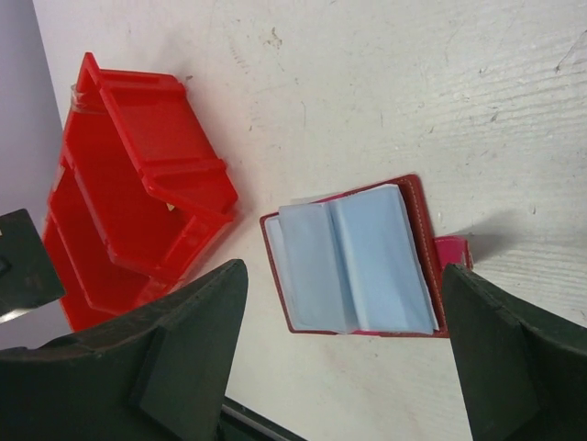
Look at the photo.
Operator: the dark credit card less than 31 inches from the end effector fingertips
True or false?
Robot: True
